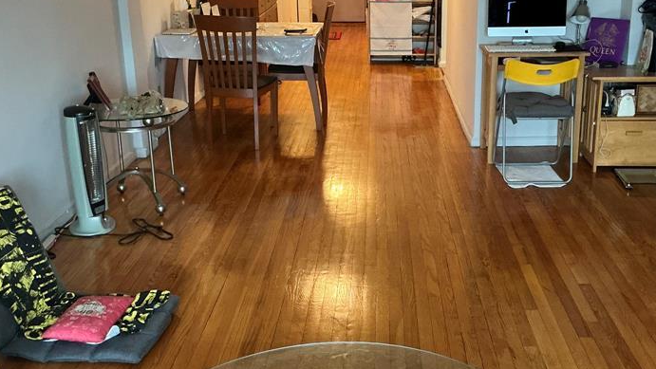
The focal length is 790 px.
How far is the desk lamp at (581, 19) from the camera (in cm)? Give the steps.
Endpoints: (587, 0), (574, 42)
True size ~ 28.8 cm
Apparent size = sqrt((587 - 574)**2 + (42 - 0)**2) = 44 px
Depth = focal length * true size / apparent size = 790 * 28.8 / 44 = 517.1 cm
